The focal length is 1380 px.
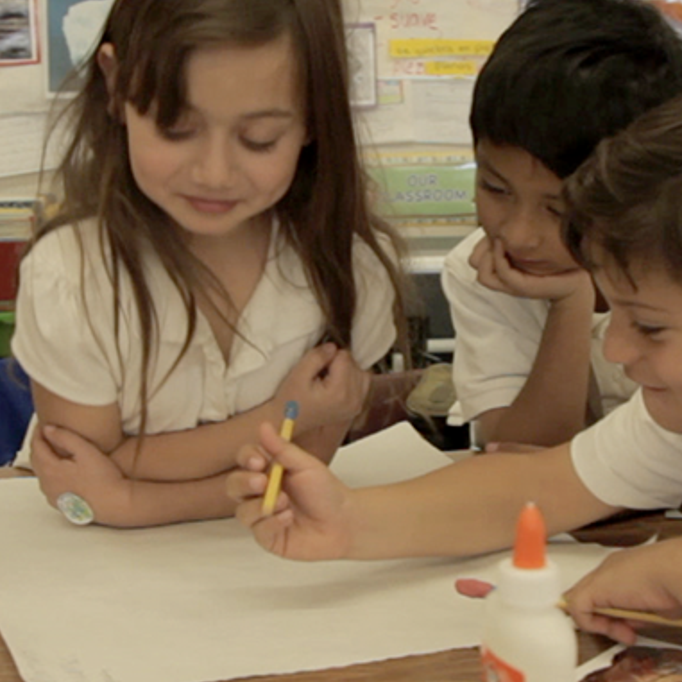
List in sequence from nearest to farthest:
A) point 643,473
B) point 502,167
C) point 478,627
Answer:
point 478,627 → point 643,473 → point 502,167

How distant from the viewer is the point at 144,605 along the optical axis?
3.26 feet

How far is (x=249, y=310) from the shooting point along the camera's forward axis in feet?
4.29

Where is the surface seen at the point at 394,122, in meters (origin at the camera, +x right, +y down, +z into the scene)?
(0.11, -0.43, 2.71)

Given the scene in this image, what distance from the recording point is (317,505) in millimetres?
1038

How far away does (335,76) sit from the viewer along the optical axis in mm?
1209

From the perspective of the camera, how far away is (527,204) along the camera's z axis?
132 cm

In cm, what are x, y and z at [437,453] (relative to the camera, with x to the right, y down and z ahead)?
(10, 11, 138)

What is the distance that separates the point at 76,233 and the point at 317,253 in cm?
22

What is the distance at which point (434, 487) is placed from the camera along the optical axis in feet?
3.61

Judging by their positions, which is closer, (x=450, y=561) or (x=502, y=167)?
(x=450, y=561)

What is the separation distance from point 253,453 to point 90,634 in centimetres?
18

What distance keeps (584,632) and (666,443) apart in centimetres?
25

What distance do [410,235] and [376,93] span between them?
0.94 ft

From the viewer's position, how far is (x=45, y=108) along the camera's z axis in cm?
264

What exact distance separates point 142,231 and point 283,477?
0.32 m

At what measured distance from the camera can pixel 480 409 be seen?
1.56 m

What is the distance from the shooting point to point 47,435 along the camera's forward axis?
123 cm

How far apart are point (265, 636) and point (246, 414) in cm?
40

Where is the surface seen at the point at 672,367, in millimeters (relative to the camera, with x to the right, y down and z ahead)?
(223, 18, 918)

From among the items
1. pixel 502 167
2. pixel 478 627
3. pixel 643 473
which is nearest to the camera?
pixel 478 627

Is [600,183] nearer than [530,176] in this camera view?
Yes

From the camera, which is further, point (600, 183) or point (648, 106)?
point (648, 106)
